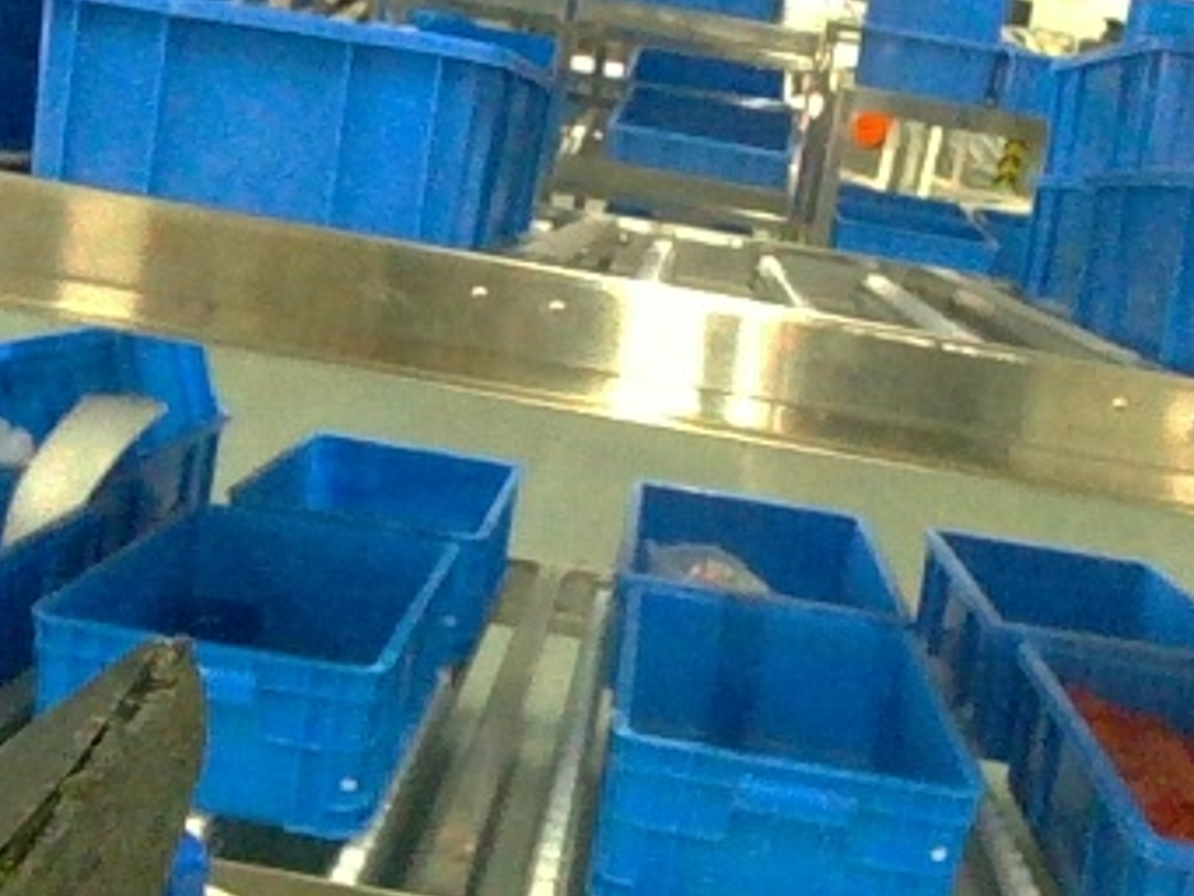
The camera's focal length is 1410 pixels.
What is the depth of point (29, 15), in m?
1.234
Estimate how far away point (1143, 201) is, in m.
1.262
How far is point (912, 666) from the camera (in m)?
1.548
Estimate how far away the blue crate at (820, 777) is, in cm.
123.5
